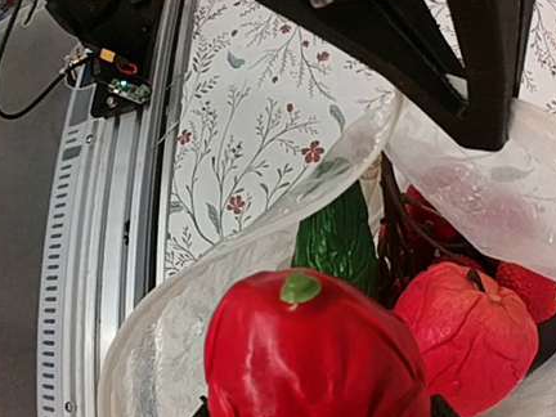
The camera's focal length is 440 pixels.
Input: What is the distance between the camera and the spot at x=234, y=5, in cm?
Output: 44.7 centimetres
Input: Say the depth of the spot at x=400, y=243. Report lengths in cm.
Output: 20.8 centimetres
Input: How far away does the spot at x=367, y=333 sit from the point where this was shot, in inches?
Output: 3.1 inches
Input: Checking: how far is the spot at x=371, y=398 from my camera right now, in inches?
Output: 2.9 inches
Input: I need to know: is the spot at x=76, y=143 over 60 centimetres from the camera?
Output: nope
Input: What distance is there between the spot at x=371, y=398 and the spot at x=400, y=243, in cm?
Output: 14.2 centimetres
